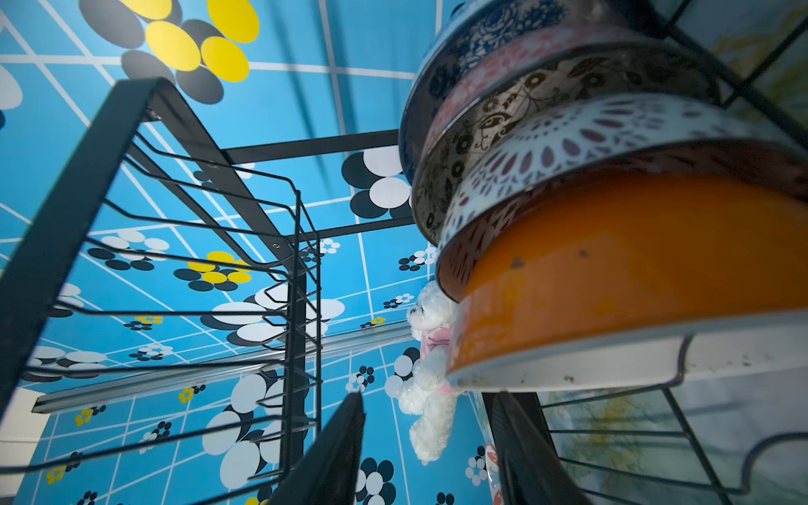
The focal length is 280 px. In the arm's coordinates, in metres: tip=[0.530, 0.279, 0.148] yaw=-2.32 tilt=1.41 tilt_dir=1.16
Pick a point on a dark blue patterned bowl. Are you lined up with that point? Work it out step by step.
Dark blue patterned bowl: pixel (489, 22)
Going straight down, the gripper lands at: (421, 408)
Gap right in the picture ≈ -0.082 m (measured parallel to the ground, though from here the point appears right of the landing spot)
Gap up in the picture ≈ 0.085 m
Picture right, in the arm's axes = (cos(yaw), sin(yaw)) = (cos(-2.32), sin(-2.32)) = (-0.681, -0.732)
Picture up, in the arm's axes = (-sin(yaw), cos(yaw)) = (0.732, -0.681)
Move = gap right · picture right + gap up · picture up = -0.082 · (-0.681, -0.732) + 0.085 · (0.732, -0.681) = (0.118, 0.002) m
Target = tip + move = (0.530, 0.279) + (0.118, 0.002) = (0.648, 0.281) m
Distance to move = √(0.118² + 0.002²) = 0.118 m
Lined up (within 0.02 m)? 0.118 ≥ 0.02, so no
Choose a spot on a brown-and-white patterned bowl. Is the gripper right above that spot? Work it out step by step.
Brown-and-white patterned bowl: pixel (649, 132)
Going straight down, the gripper lands at: (421, 408)
Gap right in the picture ≈ -0.021 m (measured parallel to the ground, though from here the point appears right of the landing spot)
Gap up in the picture ≈ 0.076 m
Picture right, in the arm's axes = (cos(yaw), sin(yaw)) = (cos(-2.32), sin(-2.32)) = (-0.681, -0.732)
Picture up, in the arm's axes = (-sin(yaw), cos(yaw)) = (0.732, -0.681)
Move = gap right · picture right + gap up · picture up = -0.021 · (-0.681, -0.732) + 0.076 · (0.732, -0.681) = (0.070, -0.036) m
Target = tip + move = (0.530, 0.279) + (0.070, -0.036) = (0.600, 0.243) m
Distance to move = √(0.070² + (-0.036)²) = 0.079 m
Lined up (within 0.02 m)? 0.079 ≥ 0.02, so no
